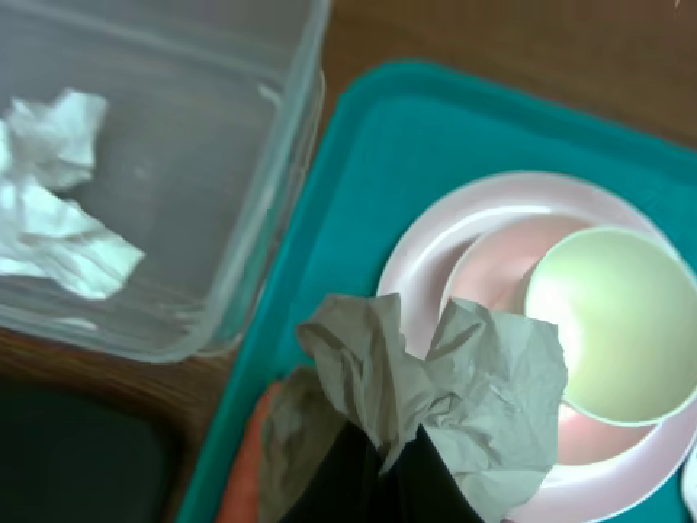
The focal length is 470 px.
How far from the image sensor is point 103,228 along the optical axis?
0.819 ft

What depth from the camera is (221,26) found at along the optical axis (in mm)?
296

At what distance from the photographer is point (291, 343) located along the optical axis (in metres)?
0.266

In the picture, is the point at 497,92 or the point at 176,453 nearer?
the point at 176,453

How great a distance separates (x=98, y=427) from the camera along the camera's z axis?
0.255 m

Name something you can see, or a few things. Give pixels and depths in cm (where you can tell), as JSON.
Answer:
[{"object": "crumpled napkin", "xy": [430, 381]}, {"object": "teal tray", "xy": [355, 189], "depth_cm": 28.7}, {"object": "clear tub", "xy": [285, 189]}]

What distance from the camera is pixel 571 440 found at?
224mm

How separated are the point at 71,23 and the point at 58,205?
0.150m

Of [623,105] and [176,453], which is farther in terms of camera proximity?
[623,105]

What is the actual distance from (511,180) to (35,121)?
25.0 cm

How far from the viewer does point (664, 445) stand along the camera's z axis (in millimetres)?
237

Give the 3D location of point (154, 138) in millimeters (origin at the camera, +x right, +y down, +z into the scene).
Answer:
(-117, -74, 295)

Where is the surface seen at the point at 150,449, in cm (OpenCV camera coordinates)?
(-10.3, 9.8, 25.2)

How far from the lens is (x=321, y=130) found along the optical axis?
11.71 inches

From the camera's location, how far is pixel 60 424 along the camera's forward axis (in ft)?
0.839

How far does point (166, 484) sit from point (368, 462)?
0.219 metres

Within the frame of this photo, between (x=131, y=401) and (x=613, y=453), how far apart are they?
0.244 m

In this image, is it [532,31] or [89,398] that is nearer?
[89,398]
